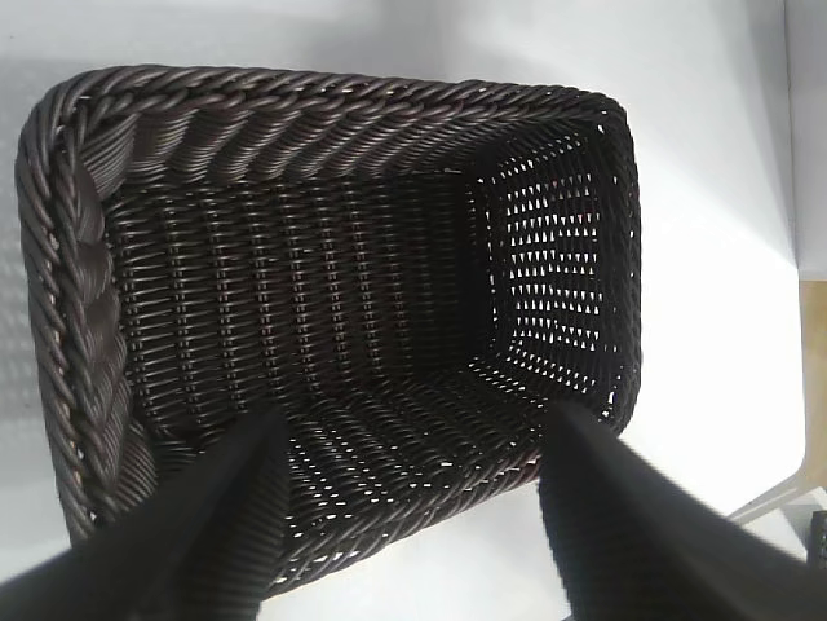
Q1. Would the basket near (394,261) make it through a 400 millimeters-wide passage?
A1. Yes

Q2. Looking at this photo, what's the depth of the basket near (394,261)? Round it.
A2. 39 centimeters

